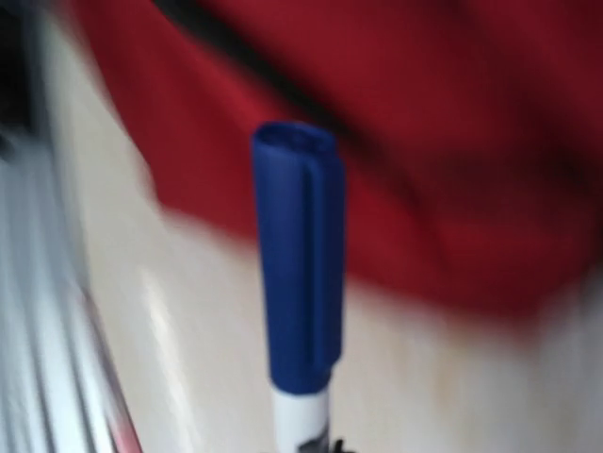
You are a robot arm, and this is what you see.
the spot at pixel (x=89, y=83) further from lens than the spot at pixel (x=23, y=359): yep
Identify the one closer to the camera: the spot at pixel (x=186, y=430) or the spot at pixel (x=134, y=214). spot at pixel (x=186, y=430)
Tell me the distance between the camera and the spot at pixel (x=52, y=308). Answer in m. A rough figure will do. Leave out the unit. 0.33
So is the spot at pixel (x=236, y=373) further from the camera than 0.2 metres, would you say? yep
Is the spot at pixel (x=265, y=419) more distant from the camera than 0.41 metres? nope
